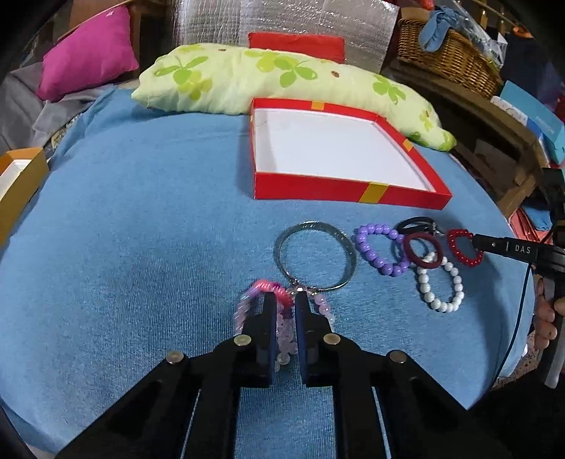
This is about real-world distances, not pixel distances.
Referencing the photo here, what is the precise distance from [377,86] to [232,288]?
19.13 inches

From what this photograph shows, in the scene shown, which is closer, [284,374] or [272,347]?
[272,347]

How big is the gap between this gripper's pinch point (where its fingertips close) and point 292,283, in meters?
0.026

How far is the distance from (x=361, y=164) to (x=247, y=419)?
0.303m

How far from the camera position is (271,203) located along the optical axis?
0.204m

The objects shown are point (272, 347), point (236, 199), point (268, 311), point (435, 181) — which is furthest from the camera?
point (435, 181)

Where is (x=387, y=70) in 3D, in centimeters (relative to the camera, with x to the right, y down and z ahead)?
(53.2, -87.3, 73.9)

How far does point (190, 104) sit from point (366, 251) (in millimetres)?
397

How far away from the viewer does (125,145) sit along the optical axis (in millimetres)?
256

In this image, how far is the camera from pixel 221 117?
1.111 feet

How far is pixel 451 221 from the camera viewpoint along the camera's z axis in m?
0.239

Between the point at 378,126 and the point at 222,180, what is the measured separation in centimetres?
36.2

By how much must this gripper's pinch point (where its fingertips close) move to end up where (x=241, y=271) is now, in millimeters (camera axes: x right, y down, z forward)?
(-29, -13, 24)

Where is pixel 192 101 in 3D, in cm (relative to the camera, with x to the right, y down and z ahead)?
(-16.9, -26.6, 32.0)

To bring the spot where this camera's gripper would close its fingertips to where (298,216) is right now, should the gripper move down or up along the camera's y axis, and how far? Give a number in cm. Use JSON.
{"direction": "up", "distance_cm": 5.8}

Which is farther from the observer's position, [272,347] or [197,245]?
[197,245]

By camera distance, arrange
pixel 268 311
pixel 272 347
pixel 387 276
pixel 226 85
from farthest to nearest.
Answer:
pixel 226 85, pixel 387 276, pixel 268 311, pixel 272 347

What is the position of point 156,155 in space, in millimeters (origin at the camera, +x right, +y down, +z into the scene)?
(-169, -117, 240)

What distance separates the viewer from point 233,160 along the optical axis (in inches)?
9.67

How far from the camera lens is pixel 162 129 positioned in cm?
29.7

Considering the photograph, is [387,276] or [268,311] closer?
[268,311]

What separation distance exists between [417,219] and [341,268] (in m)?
0.113

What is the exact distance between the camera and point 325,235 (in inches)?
7.36

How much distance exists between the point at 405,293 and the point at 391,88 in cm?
46.2

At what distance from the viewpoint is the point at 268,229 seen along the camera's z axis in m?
0.183

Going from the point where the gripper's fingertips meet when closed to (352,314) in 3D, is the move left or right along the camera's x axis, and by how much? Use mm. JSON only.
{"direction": "right", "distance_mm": 51}

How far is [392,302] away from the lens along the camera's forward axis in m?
0.154
